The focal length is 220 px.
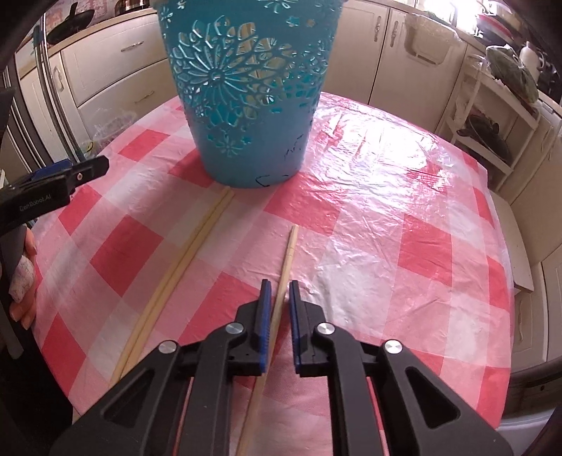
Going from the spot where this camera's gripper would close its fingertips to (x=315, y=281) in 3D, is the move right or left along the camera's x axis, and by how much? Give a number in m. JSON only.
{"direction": "right", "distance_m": 0.021}

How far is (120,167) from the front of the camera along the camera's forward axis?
191 millimetres

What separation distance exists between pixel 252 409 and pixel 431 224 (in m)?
0.200

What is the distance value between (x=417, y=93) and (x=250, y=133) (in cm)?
103.8

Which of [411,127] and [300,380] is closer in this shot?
[300,380]

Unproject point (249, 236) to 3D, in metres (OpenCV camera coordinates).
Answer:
(-0.022, 0.001, 0.151)

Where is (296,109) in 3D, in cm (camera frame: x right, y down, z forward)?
(1.0, -8.2, 12.4)

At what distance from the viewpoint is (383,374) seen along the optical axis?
0.055m

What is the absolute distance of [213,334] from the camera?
7.0 centimetres

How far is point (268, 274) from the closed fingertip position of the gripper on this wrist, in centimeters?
1.6

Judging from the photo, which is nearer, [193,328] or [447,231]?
[193,328]

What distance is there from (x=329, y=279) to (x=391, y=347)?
2.98 inches

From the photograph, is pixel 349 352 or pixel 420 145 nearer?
pixel 349 352

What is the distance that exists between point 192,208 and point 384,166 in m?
0.194

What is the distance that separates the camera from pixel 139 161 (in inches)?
7.73

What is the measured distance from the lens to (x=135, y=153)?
20.4cm

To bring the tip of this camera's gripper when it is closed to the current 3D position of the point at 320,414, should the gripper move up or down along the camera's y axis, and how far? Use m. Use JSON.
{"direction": "down", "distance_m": 0.062}

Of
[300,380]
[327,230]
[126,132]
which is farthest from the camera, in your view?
[126,132]

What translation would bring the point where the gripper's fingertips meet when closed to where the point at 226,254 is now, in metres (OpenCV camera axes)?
(-0.038, -0.023, 0.013)

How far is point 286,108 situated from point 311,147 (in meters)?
0.100

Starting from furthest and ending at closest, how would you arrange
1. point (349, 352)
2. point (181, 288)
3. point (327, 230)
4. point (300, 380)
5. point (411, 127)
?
1. point (411, 127)
2. point (327, 230)
3. point (181, 288)
4. point (300, 380)
5. point (349, 352)

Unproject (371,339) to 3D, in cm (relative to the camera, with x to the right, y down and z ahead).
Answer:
(5.5, 6.3, 11.2)

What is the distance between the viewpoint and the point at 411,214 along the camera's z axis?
0.169 meters

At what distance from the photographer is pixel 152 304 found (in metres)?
0.118

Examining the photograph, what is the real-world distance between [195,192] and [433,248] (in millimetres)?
209

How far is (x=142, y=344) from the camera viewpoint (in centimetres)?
10.2

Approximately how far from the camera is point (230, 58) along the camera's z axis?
0.266 feet
